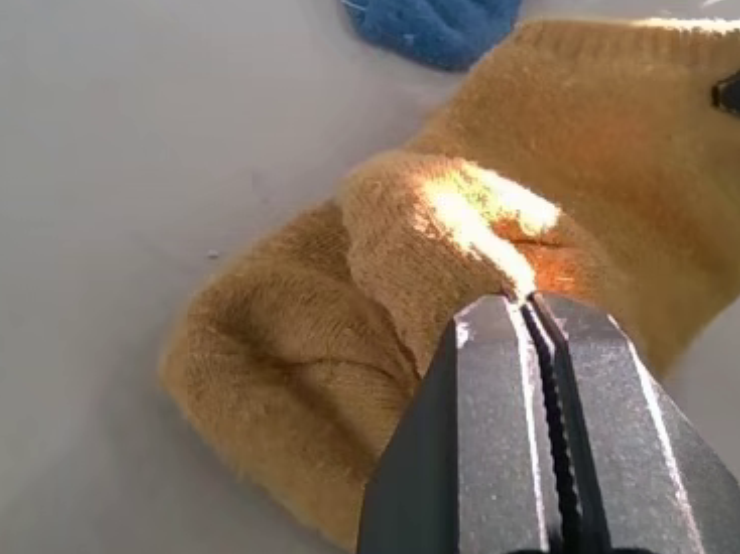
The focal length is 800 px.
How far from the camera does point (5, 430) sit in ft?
0.50

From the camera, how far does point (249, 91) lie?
226 mm

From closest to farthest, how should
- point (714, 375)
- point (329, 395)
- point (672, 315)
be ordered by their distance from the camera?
point (329, 395)
point (672, 315)
point (714, 375)

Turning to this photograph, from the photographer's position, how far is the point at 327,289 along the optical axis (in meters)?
0.15

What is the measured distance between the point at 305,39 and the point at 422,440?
0.20 meters

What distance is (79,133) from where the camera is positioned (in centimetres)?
19.6

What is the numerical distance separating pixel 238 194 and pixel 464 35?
0.357 feet

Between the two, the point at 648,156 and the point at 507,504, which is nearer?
the point at 507,504

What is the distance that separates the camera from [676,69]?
195 millimetres

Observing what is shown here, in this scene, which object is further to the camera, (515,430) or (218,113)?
(218,113)

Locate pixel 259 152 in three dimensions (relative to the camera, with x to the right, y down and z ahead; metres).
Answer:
(-0.029, -0.033, 0.214)

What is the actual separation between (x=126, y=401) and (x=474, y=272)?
82 mm

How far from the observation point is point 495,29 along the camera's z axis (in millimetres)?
276

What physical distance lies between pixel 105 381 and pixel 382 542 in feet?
0.36

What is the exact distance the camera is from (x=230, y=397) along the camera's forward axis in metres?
0.15

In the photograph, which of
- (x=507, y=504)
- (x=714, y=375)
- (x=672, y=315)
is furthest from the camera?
(x=714, y=375)

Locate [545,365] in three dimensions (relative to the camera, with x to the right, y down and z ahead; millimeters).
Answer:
(17, 9, 78)

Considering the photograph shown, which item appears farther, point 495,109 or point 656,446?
point 495,109

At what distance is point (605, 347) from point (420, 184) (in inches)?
2.30

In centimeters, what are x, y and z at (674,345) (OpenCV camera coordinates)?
(7.3, 1.7, 18.6)

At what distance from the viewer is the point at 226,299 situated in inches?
6.30

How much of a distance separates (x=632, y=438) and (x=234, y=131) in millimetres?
168

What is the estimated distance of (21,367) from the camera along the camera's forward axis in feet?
0.52
